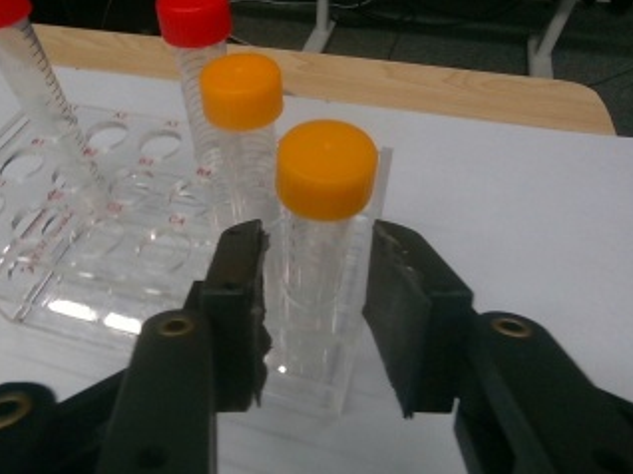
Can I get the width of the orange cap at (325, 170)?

Approximately 19 millimetres.

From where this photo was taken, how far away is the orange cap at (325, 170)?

Approximately 86 millimetres.

